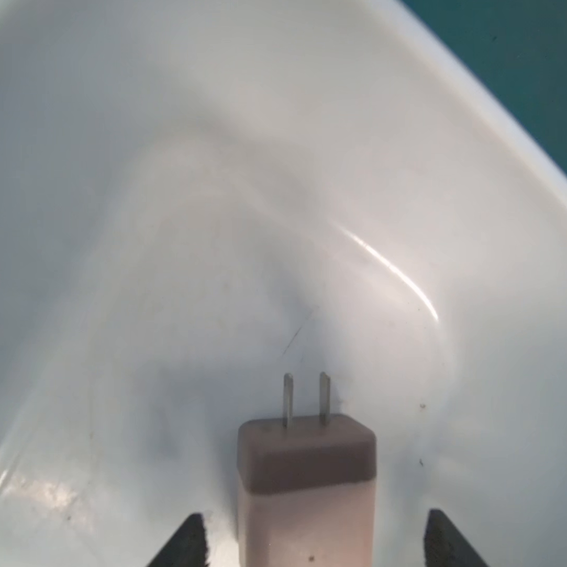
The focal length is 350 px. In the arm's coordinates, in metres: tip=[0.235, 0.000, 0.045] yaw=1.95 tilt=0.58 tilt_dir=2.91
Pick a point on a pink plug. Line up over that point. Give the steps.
Pink plug: at (306, 499)
Where the gripper would land: (314, 506)
Offset right in the picture ≈ -0.002 m
Offset up in the picture ≈ 0.002 m
Picture right, in the arm's axes = (cos(yaw), sin(yaw)) = (cos(1.95), sin(1.95)) = (-0.370, 0.929)
Picture up, in the arm's axes = (-sin(yaw), cos(yaw)) = (-0.929, -0.370)
Move = offset right × picture right + offset up × picture up = -0.002 × (-0.370, 0.929) + 0.002 × (-0.929, -0.370) = (-0.001, -0.003) m
New position = tip + move = (0.235, 0.000) + (-0.001, -0.003) = (0.234, -0.003) m
Length of the move = √((-0.001)² + (-0.003)²) = 0.003 m
Lined up to begin with (within 0.02 m)? 0.003 < 0.02, so yes
